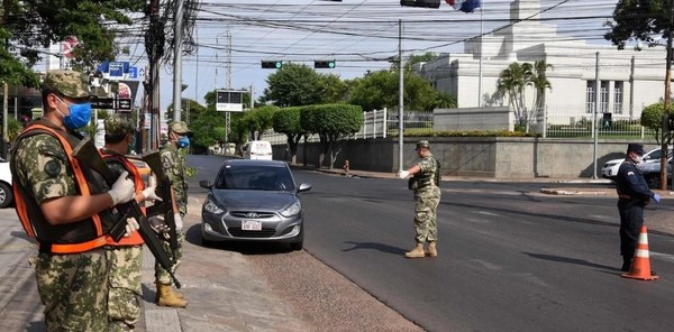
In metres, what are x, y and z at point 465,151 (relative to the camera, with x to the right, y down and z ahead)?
(7.03, -0.77, 42.56)

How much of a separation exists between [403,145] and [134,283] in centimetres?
4021

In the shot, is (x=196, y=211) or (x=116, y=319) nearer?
(x=116, y=319)

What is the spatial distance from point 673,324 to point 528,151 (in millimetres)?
35024

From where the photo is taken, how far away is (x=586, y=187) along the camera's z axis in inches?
1270

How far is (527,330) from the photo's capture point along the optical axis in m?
7.18

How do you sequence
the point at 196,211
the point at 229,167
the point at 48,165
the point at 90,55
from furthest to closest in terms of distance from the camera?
the point at 90,55 > the point at 196,211 > the point at 229,167 > the point at 48,165

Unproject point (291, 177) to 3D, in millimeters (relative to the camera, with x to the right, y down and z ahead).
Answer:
(-785, 204, 13438)

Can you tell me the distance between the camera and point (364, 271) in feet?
34.0

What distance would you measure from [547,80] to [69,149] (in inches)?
2593

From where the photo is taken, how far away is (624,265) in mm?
10555

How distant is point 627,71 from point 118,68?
55635 millimetres

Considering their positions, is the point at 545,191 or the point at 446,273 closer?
the point at 446,273

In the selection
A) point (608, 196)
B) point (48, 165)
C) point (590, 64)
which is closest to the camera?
point (48, 165)

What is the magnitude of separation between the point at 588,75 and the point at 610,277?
6136 cm

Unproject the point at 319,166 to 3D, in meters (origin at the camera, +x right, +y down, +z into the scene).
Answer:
(-1.19, 0.04, 53.22)

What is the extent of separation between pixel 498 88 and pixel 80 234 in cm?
6633

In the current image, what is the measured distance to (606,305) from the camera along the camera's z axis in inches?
325

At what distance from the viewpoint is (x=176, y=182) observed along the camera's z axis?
7594 millimetres

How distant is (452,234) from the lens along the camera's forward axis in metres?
14.6

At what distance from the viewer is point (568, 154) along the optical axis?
4184cm

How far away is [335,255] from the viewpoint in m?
11.9

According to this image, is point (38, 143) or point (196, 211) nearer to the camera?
point (38, 143)
